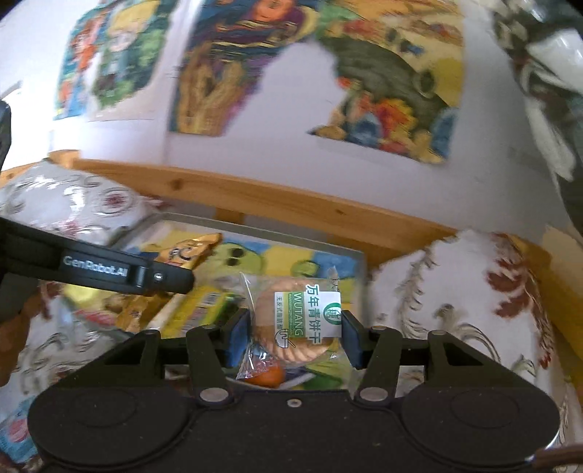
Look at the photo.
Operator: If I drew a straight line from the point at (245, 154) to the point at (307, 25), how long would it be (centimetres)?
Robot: 27.1 centimeters.
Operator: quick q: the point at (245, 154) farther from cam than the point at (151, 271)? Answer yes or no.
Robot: Yes.
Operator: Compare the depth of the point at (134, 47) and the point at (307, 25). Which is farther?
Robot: The point at (134, 47).
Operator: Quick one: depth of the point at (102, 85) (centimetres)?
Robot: 46.5 centimeters.
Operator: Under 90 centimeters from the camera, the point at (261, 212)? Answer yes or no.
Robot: Yes.
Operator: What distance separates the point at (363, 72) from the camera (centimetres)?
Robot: 37.1 centimeters.
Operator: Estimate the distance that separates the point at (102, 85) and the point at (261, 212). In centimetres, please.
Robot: 56.9 centimeters.
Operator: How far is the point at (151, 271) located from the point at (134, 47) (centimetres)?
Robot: 64.7 centimeters.
